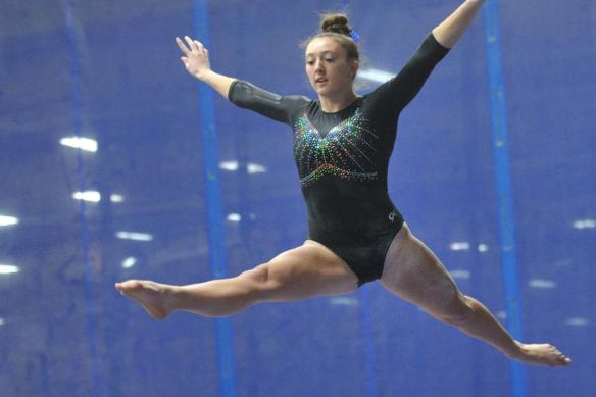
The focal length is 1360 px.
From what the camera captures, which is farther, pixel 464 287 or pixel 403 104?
pixel 464 287

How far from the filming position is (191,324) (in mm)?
11265

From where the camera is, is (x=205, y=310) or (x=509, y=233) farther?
(x=509, y=233)

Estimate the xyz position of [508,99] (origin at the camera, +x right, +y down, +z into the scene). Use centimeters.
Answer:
(159, -75, 1025)

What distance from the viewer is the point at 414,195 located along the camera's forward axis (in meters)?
10.5

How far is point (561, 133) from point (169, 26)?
3.52 metres

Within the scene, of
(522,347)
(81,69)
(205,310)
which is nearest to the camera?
(205,310)

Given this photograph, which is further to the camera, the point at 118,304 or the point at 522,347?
the point at 118,304

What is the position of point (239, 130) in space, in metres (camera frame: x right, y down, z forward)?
(-0.48, -0.56, 11.18)

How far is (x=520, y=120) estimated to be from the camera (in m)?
10.2

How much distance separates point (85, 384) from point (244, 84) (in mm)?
6507

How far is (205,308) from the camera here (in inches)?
182

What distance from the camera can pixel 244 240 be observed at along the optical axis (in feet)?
36.2

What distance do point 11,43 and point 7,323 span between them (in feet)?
8.09

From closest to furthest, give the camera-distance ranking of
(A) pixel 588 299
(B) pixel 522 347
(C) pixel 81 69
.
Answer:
1. (B) pixel 522 347
2. (A) pixel 588 299
3. (C) pixel 81 69

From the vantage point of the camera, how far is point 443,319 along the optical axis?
535 centimetres

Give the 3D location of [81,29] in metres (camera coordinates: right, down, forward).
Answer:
(-1.87, -1.46, 11.88)

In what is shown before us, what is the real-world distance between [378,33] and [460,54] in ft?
2.31

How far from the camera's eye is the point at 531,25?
10221 millimetres

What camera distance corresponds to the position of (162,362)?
11333 millimetres

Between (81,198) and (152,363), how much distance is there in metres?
1.56

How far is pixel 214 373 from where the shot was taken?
11.1 m

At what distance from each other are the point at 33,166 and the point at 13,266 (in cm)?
89
